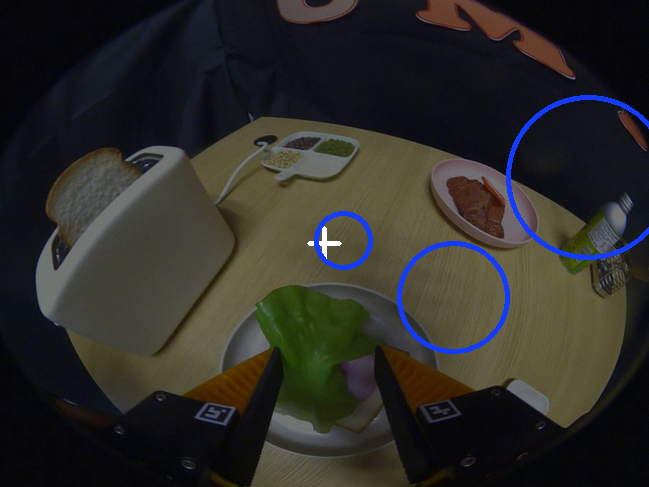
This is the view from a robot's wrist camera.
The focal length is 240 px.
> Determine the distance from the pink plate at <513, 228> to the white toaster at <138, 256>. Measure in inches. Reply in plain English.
Measured in 3D, the distance from the pink plate at <513, 228> to the white toaster at <138, 256> is 19.6 in.
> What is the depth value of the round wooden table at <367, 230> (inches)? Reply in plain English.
The range from the camera to the round wooden table at <367, 230> is 12.7 in.
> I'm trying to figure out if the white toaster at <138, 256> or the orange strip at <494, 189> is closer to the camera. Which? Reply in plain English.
For the white toaster at <138, 256> versus the orange strip at <494, 189>, closer to the camera is the white toaster.
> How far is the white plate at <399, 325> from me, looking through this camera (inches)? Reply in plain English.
Relative to the camera, the white plate at <399, 325> sits at a depth of 8.5 in.
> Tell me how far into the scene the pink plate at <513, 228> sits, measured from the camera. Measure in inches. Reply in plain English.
From the viewpoint of this photo, the pink plate at <513, 228> is 11.8 in away.
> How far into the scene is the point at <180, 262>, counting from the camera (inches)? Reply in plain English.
The scene depth at the point at <180, 262> is 8.3 in.
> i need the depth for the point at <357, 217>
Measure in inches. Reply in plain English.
The distance from the camera to the point at <357, 217> comes out to 13.4 in.
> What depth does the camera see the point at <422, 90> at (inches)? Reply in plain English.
From the viewpoint of this photo, the point at <422, 90> is 17.4 in away.
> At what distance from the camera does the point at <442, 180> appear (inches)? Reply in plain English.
Looking through the camera, the point at <442, 180> is about 14.7 in away.
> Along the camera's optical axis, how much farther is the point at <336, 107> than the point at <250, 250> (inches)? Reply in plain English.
The point at <336, 107> sits deeper in the scene than the point at <250, 250>, by 14.5 in.
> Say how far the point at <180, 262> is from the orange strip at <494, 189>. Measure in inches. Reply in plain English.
The point at <180, 262> and the orange strip at <494, 189> sit about 17.8 in from each other.
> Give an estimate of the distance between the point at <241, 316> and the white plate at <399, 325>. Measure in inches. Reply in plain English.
The 3D distance between the point at <241, 316> and the white plate at <399, 325> comes to 6.9 in.
